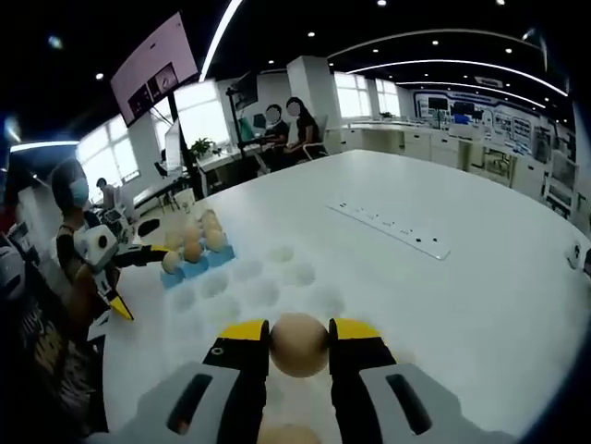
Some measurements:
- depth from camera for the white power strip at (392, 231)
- ~0.326 m
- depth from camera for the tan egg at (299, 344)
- ~0.094 m
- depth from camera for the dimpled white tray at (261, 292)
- ~0.220 m
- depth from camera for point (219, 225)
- ~0.360 m
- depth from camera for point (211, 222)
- ~0.361 m
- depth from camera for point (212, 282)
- ~0.244 m
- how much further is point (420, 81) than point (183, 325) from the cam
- ~4.103 m
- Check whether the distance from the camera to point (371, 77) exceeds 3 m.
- Yes
